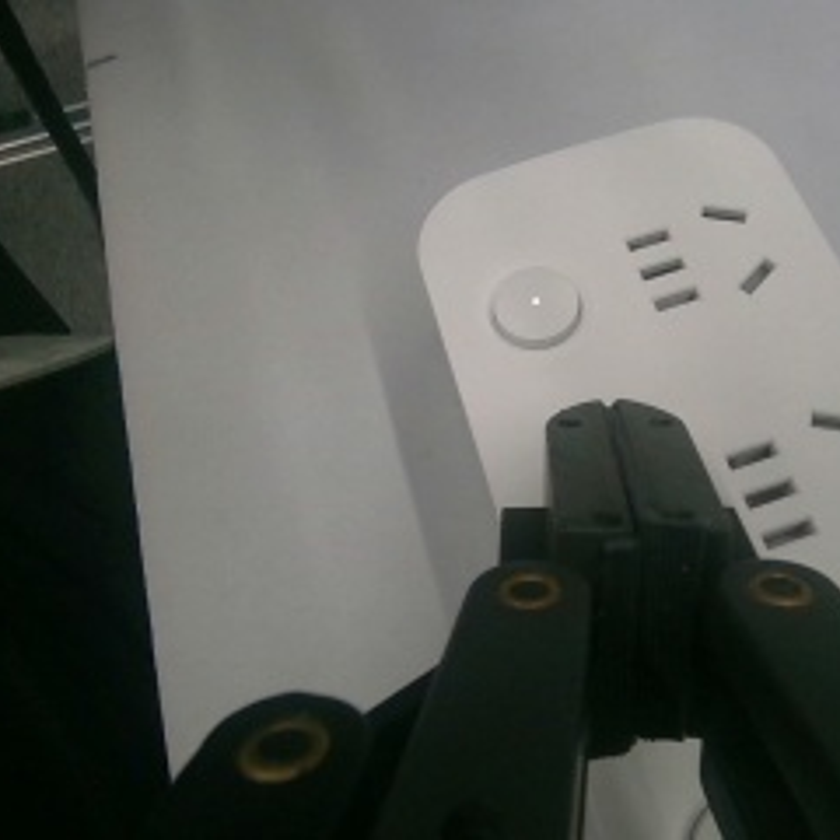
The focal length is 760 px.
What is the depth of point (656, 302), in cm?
12.7
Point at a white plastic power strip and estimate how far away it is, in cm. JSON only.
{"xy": [638, 281], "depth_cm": 12.9}
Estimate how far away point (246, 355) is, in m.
0.164
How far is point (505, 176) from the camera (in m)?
0.139
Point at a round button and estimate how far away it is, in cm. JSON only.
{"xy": [537, 299], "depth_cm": 12.6}
